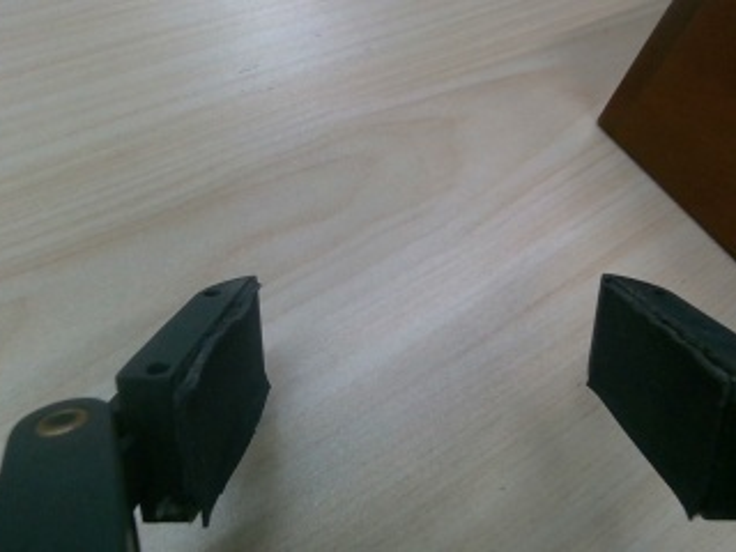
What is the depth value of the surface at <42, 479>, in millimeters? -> It's roughly 53mm from the lens.
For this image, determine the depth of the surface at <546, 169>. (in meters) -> 0.153m.
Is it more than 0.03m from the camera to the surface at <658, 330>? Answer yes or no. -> yes
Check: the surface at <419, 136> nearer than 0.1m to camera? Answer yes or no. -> no
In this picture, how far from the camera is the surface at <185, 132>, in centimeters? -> Its depth is about 14.9cm.
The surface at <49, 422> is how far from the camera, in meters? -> It's roughly 0.063m from the lens.
